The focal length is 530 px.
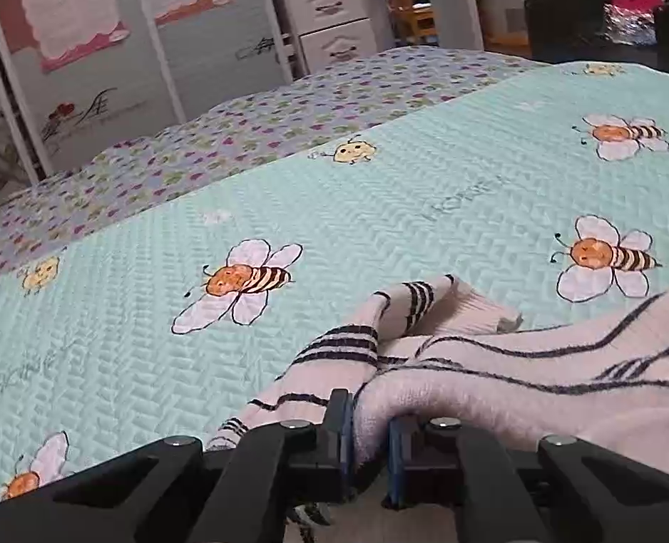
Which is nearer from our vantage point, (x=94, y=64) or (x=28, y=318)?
(x=28, y=318)

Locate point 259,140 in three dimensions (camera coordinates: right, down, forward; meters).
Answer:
(-0.159, -0.276, 1.094)

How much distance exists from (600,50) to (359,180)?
1321 millimetres

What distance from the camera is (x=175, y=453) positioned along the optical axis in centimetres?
9.1

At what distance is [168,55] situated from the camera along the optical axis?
2.179 meters

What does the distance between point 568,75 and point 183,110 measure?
1804 mm

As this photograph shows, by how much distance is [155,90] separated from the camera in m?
2.219

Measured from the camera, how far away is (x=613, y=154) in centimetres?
62.6

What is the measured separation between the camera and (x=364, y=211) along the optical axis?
670 mm

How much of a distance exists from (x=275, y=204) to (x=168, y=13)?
1826 millimetres

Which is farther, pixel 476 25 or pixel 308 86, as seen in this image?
pixel 476 25

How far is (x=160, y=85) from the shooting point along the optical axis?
87.22 inches

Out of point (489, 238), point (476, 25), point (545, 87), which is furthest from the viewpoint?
point (476, 25)

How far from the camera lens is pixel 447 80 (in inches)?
45.31

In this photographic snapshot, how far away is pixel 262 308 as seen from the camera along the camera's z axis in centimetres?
53.4

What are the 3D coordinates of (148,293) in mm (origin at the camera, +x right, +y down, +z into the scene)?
(-232, 28, 634)

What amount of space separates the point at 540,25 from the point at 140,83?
1699 millimetres

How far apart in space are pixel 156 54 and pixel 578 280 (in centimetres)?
223.1

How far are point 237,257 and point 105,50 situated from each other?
6.321 ft

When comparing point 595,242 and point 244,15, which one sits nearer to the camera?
point 595,242

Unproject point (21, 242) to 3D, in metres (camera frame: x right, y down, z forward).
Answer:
(-0.691, -0.064, 1.026)

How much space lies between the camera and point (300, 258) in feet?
1.979

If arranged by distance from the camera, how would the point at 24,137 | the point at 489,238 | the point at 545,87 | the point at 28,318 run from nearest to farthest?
the point at 489,238, the point at 28,318, the point at 545,87, the point at 24,137
